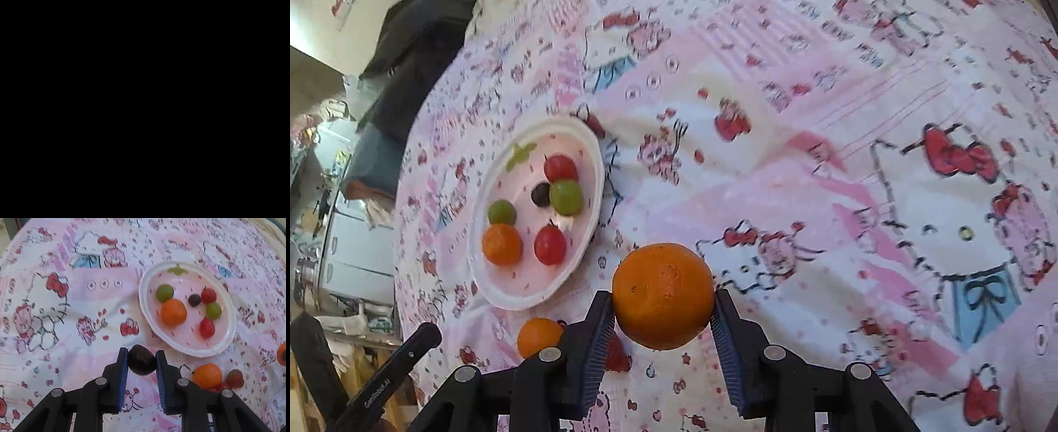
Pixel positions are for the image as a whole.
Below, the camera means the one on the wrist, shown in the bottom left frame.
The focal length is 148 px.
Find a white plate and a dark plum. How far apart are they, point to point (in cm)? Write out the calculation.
White plate: at (229, 341), depth ≈ 22.2 cm
Dark plum: at (141, 363), depth ≈ 11.0 cm
Difference in the image plane ≈ 15.2 cm
Depth difference = 22.2 - 11.0 = 11.2 cm
Straight-line distance = sqrt(difference in the image plane^2 + depth difference^2) = sqrt(15.2^2 + 11.2^2) = 18.9 cm
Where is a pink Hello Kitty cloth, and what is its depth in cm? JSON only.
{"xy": [68, 297], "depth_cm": 20.5}
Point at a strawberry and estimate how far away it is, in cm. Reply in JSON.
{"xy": [235, 378], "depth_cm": 18.7}
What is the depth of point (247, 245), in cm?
44.9
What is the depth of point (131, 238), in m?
0.308
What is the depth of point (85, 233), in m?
0.283
